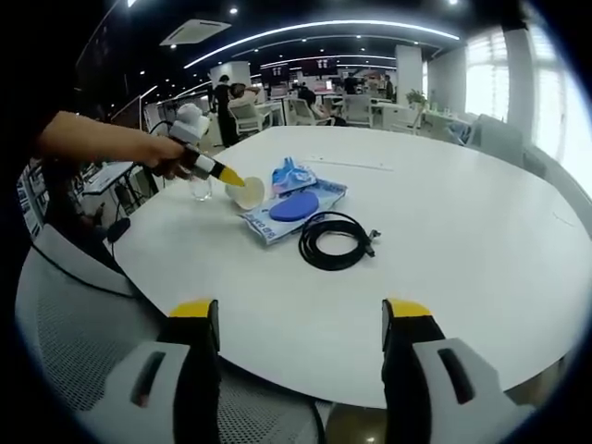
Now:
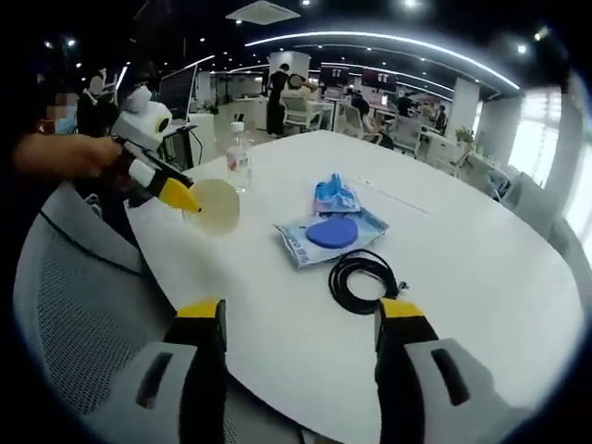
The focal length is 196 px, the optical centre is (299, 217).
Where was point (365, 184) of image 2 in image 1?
[320, 160]
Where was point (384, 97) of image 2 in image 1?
[328, 82]
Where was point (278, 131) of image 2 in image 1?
[235, 143]
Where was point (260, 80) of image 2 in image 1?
[206, 98]
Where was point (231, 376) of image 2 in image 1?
[227, 361]
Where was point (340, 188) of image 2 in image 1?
[294, 168]
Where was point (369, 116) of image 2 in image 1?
[317, 103]
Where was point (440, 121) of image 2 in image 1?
[389, 91]
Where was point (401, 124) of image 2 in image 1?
[351, 103]
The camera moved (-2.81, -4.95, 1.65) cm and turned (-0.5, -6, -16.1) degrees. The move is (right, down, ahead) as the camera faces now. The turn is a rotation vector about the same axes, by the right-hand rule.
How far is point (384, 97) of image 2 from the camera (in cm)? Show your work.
In image 1: (328, 82)
Lens distortion: too large to triangulate
Estimated depth ≈ 251.8 cm
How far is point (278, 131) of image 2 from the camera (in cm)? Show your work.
In image 1: (235, 143)
Lens distortion: too large to triangulate
Estimated depth ≈ 349.1 cm
